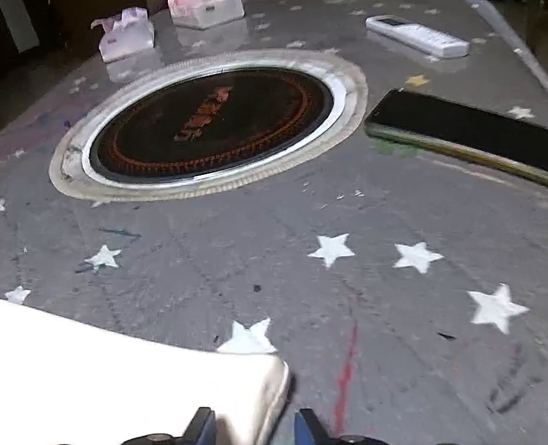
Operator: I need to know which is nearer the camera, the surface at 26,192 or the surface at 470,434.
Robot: surface at 470,434
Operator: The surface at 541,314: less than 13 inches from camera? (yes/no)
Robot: Yes
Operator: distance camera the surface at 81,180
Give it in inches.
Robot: 14.1
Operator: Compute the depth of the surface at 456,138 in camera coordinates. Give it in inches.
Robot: 11.7
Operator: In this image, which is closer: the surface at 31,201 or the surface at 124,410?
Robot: surface at 124,410
